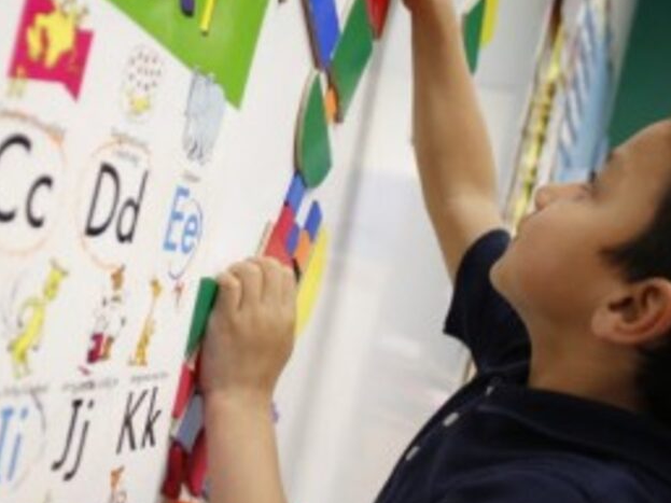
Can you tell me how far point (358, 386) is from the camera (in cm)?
95

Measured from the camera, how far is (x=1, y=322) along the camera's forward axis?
14.4 inches

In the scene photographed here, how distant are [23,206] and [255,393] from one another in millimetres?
277

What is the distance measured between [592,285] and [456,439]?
15 cm

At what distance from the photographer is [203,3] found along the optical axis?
1.55ft

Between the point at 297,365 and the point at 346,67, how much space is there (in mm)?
239

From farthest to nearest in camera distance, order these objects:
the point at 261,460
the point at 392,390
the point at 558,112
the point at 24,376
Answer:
the point at 558,112 → the point at 392,390 → the point at 261,460 → the point at 24,376

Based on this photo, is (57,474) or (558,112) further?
(558,112)

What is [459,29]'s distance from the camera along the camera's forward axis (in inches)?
34.7

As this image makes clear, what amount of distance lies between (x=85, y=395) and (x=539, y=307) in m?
0.38

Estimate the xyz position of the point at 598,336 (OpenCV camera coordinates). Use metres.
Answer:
(0.17, 0.06, 0.69)

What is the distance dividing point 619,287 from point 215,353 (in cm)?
28

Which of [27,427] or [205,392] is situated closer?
[27,427]

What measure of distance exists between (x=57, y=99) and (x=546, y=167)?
1.73 metres

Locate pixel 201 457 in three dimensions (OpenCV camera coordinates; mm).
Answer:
(-89, 137, 621)

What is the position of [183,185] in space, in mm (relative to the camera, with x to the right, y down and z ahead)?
(-80, -35, 494)

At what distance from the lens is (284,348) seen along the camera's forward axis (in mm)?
616

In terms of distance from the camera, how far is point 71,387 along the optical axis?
0.43m

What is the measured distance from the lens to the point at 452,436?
2.42 ft

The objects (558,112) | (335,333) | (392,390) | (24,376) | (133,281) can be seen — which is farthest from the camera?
(558,112)

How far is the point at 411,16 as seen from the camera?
854mm

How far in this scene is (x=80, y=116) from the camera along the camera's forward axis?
388mm

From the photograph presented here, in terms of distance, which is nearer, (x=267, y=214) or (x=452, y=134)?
(x=267, y=214)
